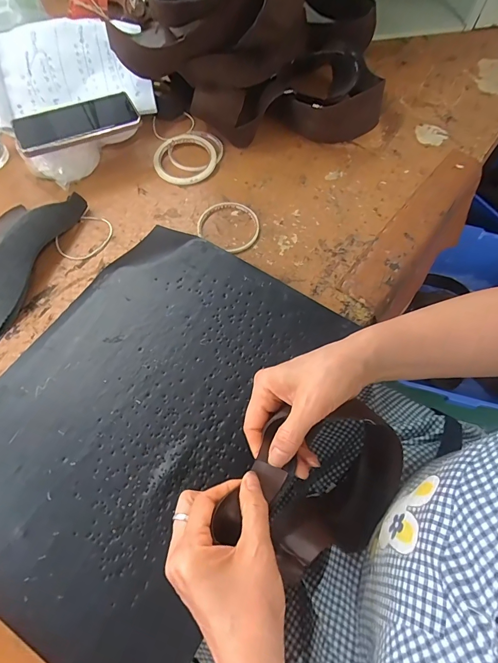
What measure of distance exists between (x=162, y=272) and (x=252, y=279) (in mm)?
111

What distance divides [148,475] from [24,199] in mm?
436

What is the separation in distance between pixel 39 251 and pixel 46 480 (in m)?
0.288

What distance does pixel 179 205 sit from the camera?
521 millimetres

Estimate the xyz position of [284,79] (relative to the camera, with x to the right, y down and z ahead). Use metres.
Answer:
(0.054, -0.384, 0.553)

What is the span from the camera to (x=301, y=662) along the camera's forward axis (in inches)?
14.70

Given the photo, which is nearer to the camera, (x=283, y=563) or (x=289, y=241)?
(x=283, y=563)

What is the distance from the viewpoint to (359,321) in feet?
1.460

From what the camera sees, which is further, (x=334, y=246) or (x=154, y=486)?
(x=334, y=246)

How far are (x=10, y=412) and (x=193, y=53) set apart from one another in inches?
20.53

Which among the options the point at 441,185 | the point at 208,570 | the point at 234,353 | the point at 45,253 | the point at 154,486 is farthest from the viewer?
the point at 441,185

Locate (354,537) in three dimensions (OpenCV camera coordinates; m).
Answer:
(0.111, 0.217, 0.382)

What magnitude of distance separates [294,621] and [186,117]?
714mm

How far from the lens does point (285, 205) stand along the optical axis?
1.709 feet

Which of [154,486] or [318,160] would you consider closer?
[154,486]

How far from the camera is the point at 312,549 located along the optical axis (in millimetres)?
298

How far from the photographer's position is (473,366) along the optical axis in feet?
1.164

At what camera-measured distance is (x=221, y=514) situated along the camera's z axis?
28.6 centimetres

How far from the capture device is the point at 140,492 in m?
0.343

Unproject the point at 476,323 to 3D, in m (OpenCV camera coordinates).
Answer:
(0.205, -0.008, 0.328)

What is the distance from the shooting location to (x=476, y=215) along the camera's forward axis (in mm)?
1178

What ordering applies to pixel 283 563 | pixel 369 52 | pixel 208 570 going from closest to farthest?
pixel 208 570 < pixel 283 563 < pixel 369 52

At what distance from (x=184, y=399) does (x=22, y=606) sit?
0.215 m
